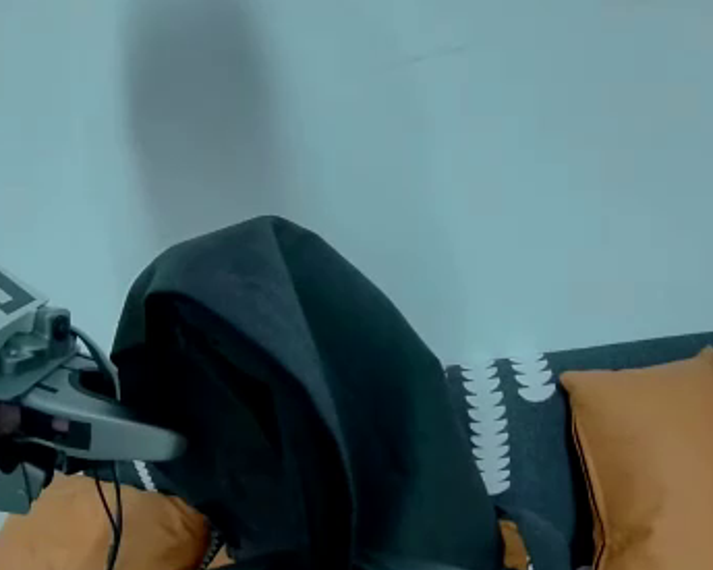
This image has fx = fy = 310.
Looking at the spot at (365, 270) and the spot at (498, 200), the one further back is the spot at (365, 270).
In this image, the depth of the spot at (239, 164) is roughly 411 millimeters.
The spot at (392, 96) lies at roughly 354 millimeters from the camera.
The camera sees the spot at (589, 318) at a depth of 355 millimeters.
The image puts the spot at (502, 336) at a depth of 389 millimeters.
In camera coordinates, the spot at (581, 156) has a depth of 320 millimeters.
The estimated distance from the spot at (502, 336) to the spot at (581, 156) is 233 millimeters.
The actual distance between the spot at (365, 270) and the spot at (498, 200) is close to 178 millimeters.
